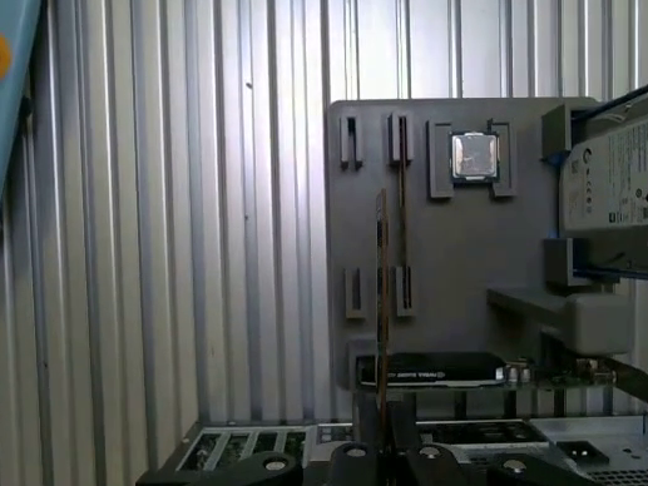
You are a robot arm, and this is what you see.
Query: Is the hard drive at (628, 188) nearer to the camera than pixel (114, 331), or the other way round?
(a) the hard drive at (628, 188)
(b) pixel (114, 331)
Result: a
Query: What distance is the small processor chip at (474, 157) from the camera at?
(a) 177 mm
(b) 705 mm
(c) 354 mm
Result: c
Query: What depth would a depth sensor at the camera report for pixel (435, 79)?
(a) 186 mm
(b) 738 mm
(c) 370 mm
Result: c
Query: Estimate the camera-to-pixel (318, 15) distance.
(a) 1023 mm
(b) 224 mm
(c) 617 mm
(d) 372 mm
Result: d
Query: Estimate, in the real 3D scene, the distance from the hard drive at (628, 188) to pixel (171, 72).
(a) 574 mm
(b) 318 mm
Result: b
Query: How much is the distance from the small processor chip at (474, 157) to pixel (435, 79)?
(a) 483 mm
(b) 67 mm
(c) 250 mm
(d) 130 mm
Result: b
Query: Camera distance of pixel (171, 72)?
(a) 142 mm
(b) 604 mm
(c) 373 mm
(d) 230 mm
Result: c
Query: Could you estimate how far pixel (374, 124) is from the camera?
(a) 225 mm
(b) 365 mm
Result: b
